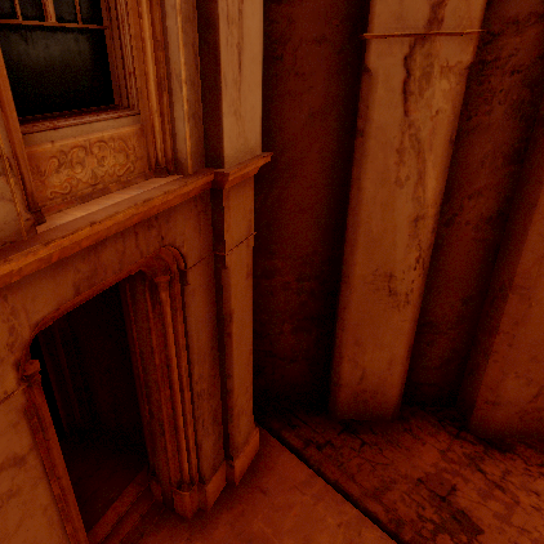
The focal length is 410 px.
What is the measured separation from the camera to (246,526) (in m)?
5.56

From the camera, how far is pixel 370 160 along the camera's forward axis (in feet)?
17.2

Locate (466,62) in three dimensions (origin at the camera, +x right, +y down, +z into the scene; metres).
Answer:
(2.11, -2.32, 4.73)

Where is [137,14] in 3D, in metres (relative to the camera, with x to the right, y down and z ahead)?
(-1.06, -2.00, 3.07)

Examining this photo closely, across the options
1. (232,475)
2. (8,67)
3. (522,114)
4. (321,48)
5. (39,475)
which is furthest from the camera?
(232,475)

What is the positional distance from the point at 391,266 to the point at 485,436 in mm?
3427

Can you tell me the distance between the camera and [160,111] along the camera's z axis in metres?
3.40

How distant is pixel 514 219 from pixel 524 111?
1377mm

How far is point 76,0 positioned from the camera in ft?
9.06

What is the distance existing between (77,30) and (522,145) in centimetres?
531

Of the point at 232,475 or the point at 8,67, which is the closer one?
the point at 8,67

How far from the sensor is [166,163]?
11.8ft

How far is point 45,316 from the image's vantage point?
2.60 metres

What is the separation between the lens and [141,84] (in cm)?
326

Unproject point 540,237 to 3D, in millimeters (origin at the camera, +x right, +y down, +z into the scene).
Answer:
(3322, -437, 5508)

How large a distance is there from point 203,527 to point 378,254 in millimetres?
4355

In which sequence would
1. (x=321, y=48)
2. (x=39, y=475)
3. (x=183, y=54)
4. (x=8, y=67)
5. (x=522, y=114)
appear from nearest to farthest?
(x=8, y=67), (x=39, y=475), (x=183, y=54), (x=321, y=48), (x=522, y=114)

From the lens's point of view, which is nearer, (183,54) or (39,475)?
(39,475)

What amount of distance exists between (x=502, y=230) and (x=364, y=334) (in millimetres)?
2399

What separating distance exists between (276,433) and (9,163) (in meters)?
5.94

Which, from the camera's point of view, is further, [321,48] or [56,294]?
[321,48]

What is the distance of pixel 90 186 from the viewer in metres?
3.01

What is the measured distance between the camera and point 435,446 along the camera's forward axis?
6871mm
